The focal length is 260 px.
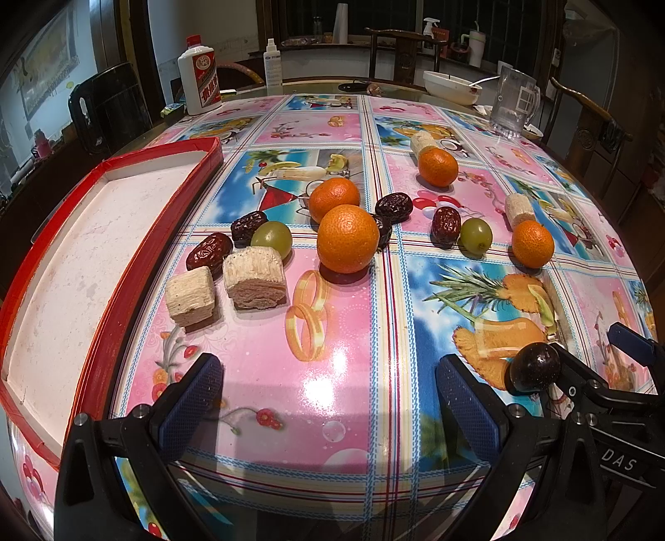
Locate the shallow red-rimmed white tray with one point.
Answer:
(75, 258)

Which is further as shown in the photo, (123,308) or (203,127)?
(203,127)

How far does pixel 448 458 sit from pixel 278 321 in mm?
107

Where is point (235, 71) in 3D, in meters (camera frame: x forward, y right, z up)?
(1.128, -0.598, 1.319)

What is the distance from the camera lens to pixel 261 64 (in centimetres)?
111.0

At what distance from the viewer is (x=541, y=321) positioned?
0.124 meters

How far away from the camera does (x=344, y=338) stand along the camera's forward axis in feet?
0.402

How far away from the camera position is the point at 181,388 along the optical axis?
0.076 metres

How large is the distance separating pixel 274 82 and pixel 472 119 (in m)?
0.509

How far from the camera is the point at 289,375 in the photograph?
0.364 feet

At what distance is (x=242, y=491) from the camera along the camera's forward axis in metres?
0.077

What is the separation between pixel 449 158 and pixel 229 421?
24.1cm

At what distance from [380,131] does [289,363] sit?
11.57 inches

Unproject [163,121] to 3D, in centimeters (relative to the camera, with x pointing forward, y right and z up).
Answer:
(40.7, -37.9, 36.3)

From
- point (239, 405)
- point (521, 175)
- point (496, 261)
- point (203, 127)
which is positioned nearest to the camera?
point (239, 405)

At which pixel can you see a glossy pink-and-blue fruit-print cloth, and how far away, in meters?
(353, 374), 0.111 meters

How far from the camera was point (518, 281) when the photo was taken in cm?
14.3

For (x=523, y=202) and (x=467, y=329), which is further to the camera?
(x=523, y=202)

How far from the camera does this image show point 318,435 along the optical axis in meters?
0.095
